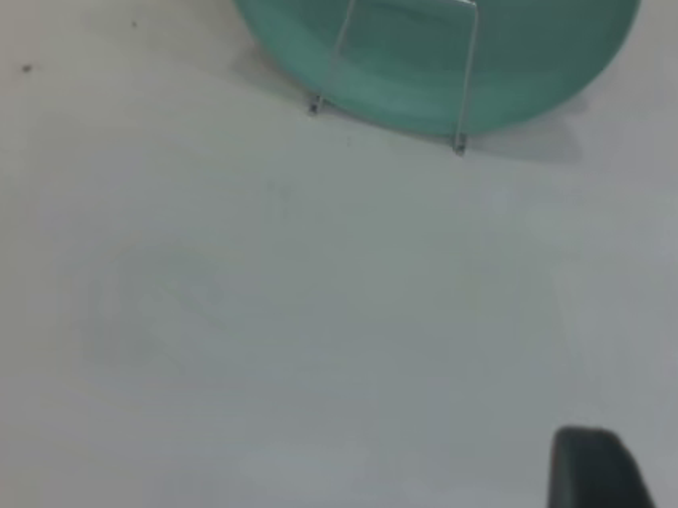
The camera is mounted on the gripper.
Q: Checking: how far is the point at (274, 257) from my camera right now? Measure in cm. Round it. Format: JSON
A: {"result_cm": 50}
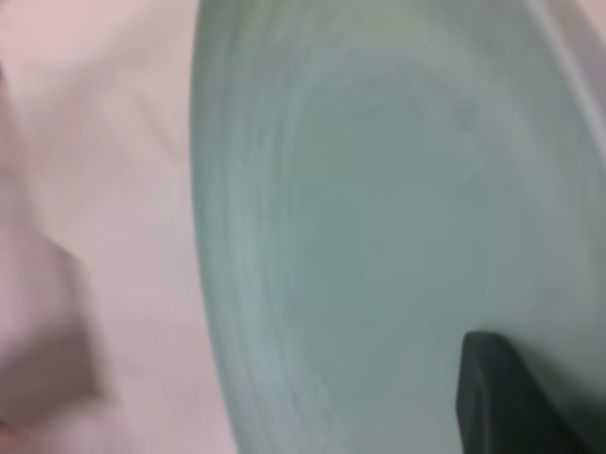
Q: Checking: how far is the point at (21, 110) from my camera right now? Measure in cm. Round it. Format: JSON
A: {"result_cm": 60}
